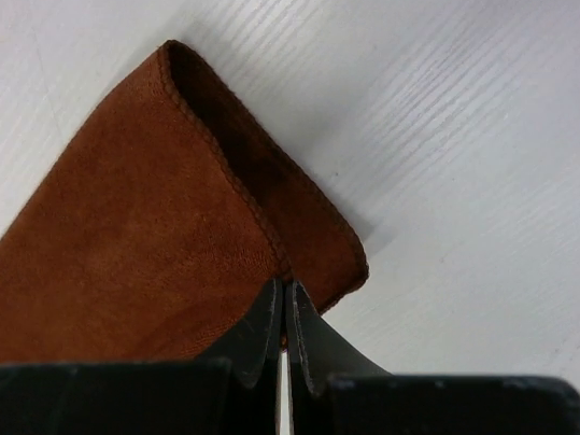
Say how much deeper the brown cloth at x=118, y=234 sits than the point at x=520, y=65.
a. 0.160 m
b. 0.022 m
c. 0.042 m
d. 0.082 m
c
How far is it from the brown cloth at x=118, y=234 over to the point at x=520, y=65?
a. 0.196 m
b. 0.058 m
c. 0.362 m
d. 0.106 m
a
What depth does the camera see the point at x=9, y=187 at?
a. 0.340 m
b. 0.224 m
c. 0.147 m
b
Work out how far the point at x=199, y=190 is from the camera's viewpoint.
a. 0.853 m
b. 0.193 m
c. 0.520 m
d. 0.317 m
b
Give me the depth of the point at x=27, y=159.
a. 0.112 m
b. 0.215 m
b
What is the distance between the camera and the point at x=314, y=155?
a. 0.590 m
b. 1.020 m
c. 0.197 m
d. 0.341 m
c
So how far away from us is the point at x=19, y=56 in this picture?
a. 0.313 m
b. 0.192 m
b
What distance separates the point at x=59, y=238 from the camera?
a. 0.220 m
b. 0.461 m
a
